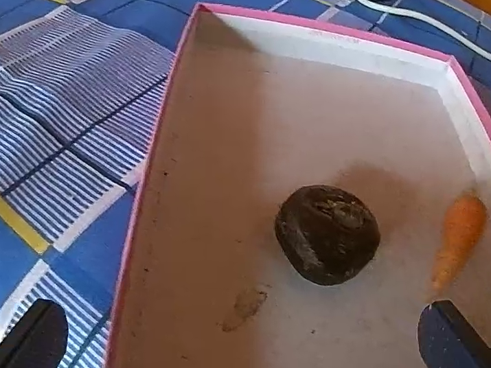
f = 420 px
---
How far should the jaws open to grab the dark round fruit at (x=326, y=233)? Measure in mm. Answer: 41
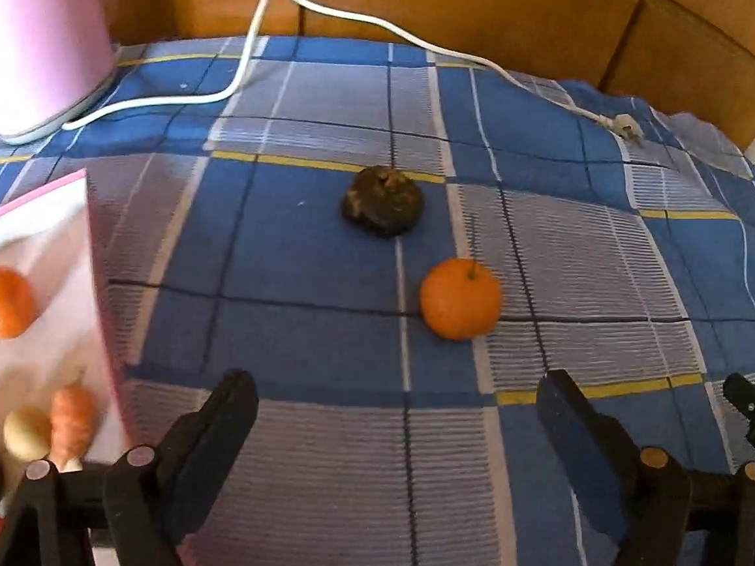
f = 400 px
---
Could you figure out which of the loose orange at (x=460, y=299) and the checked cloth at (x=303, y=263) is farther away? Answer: checked cloth
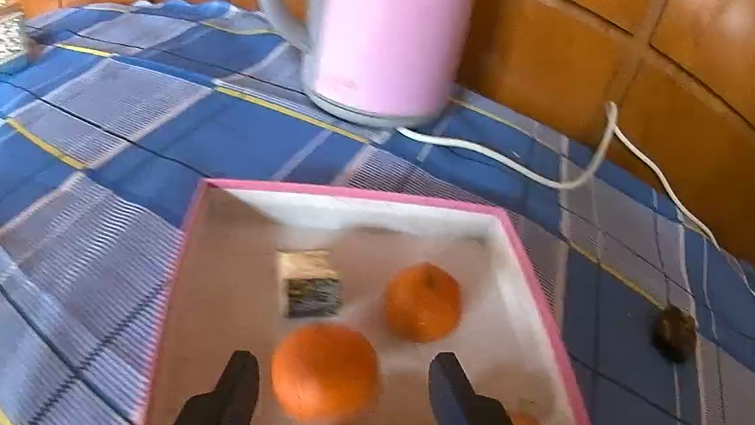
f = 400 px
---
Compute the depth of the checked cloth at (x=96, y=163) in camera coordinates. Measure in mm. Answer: 265
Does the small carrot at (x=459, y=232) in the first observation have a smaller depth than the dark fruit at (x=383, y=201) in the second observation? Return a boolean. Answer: True
